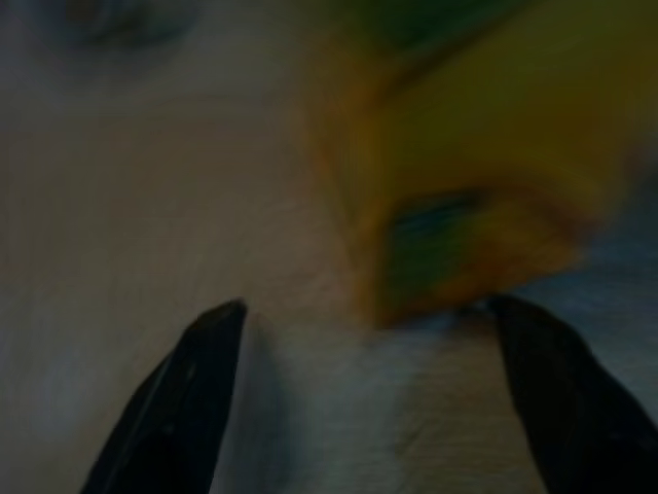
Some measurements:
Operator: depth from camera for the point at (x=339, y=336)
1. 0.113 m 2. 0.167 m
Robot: 1
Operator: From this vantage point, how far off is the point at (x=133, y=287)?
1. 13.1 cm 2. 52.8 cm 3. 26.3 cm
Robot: 1
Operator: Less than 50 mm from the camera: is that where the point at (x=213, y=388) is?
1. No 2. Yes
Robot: 1
